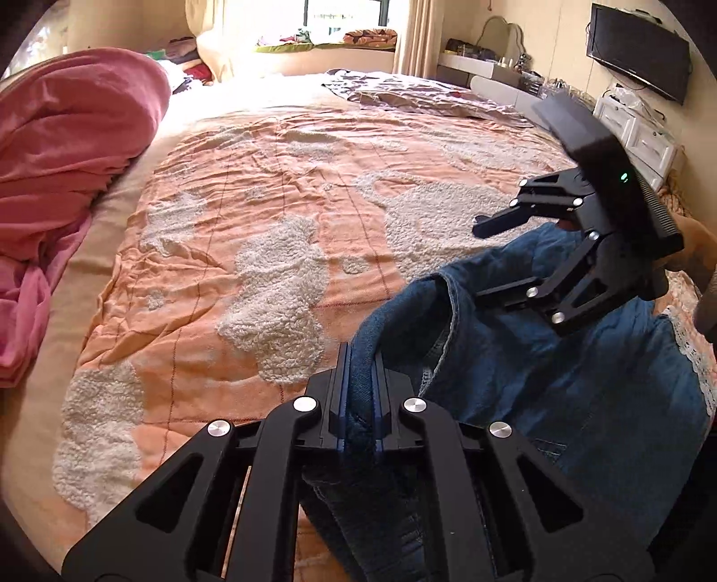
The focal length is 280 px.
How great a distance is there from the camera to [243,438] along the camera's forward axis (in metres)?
0.069

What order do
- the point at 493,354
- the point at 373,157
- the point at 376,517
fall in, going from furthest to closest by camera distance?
the point at 373,157 → the point at 493,354 → the point at 376,517

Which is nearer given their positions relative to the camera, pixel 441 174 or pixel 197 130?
pixel 441 174

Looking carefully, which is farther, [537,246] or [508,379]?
[537,246]

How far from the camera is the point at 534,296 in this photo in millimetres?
146

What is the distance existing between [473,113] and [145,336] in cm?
91.4

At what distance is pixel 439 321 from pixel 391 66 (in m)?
2.914

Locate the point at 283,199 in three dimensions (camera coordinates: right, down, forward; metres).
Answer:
(-0.085, -0.099, 0.298)

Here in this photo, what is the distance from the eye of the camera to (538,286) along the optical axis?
14.9 cm

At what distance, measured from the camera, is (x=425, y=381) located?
141 millimetres

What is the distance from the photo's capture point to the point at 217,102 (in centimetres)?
73.4

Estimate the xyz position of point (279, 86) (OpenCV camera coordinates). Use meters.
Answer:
(-0.317, -0.813, 0.877)

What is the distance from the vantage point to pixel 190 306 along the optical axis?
19.1 centimetres

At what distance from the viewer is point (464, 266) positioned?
19.6cm

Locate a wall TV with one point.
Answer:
[636, 49]

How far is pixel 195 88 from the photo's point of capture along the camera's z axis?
114.6 centimetres

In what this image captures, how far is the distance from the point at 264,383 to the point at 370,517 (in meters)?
0.102

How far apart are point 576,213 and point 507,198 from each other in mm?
205
